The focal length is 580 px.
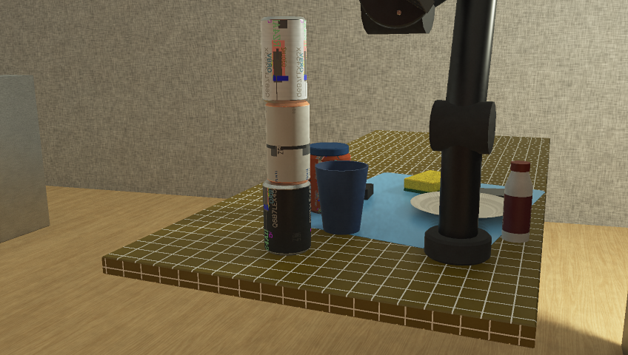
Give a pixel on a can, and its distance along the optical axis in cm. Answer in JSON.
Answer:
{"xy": [284, 59], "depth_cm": 82.1}

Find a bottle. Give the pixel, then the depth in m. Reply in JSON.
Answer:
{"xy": [518, 203], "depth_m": 0.921}

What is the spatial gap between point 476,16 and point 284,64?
0.281 meters

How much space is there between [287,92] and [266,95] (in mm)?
35

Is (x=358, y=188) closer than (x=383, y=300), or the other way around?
(x=383, y=300)

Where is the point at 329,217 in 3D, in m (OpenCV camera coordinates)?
(0.026, 0.068, 0.977)

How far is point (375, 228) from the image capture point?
101.4 cm

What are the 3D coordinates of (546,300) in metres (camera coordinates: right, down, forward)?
(0.978, 0.519, 2.434)

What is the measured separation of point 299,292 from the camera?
76.7 cm

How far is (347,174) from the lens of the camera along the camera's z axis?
94.4 centimetres

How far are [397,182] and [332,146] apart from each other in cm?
31.8

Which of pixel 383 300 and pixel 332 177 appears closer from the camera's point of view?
pixel 383 300

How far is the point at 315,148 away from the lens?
108.0 cm

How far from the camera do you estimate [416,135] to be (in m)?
2.076

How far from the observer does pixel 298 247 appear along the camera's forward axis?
0.882m

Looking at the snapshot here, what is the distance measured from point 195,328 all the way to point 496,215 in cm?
151.2

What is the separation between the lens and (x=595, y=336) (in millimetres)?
2133

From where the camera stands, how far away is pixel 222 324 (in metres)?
2.249

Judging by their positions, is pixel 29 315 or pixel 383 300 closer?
pixel 383 300
